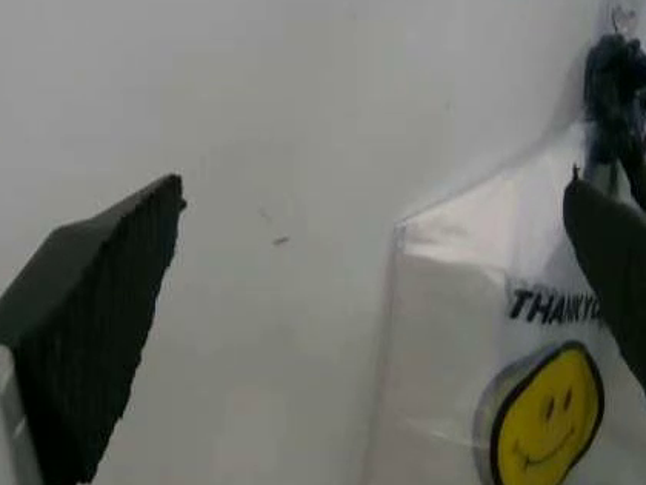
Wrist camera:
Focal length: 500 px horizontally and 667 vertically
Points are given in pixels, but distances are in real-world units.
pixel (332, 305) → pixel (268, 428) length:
0.095 meters
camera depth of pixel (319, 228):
0.386 meters
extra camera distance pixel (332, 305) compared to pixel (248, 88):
0.054 meters
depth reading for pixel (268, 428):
0.421 meters
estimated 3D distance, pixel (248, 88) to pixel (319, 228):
0.096 meters
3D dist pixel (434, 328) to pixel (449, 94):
0.137 meters
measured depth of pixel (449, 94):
0.379 meters
